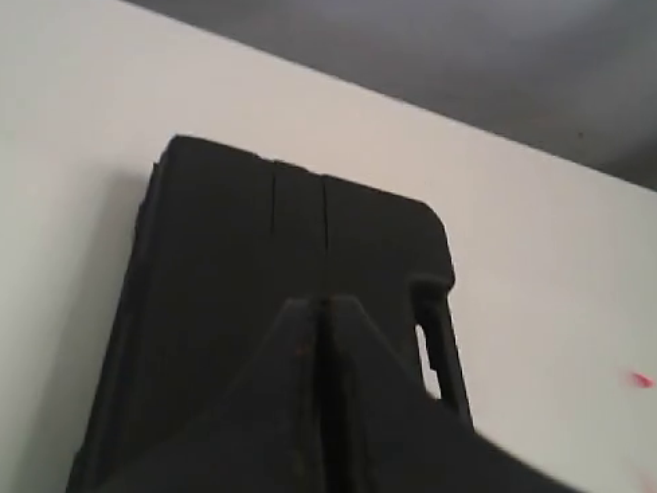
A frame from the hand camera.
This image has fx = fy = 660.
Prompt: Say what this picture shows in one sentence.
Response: A black case with a handle on its side lies on a pale surface, with a dark, blurry gripper in the foreground.

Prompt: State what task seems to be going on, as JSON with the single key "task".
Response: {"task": "approaching a black case with the gripper, possibly to grasp or move it"}

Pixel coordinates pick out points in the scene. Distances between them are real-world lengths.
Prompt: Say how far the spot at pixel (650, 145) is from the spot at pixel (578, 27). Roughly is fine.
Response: 11 in.

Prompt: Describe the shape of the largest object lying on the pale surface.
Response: It is roughly a rectangular box with rounded corners.

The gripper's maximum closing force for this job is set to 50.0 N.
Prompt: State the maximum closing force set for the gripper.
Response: 50.0 N

